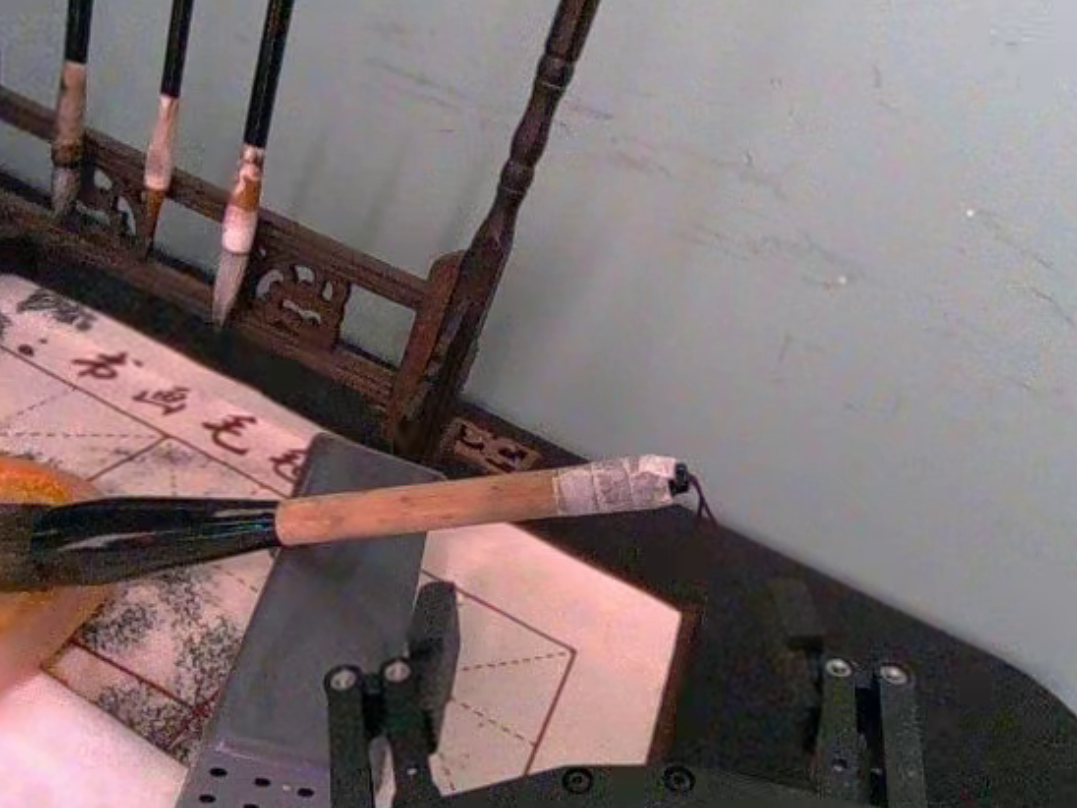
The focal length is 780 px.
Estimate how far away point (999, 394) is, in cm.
38.2
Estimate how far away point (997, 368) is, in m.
0.38
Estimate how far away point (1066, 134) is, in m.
0.34
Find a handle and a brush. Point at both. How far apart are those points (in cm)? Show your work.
Handle: pixel (641, 482), depth ≈ 20.8 cm
Brush: pixel (12, 547), depth ≈ 21.6 cm
Gap in the image plane ≈ 17.7 cm
Depth gap = 21.6 - 20.8 = 0.8 cm
Distance = sqrt(gap in the image plane^2 + depth gap^2) = sqrt(17.7^2 + 0.8^2) = 17.7 cm
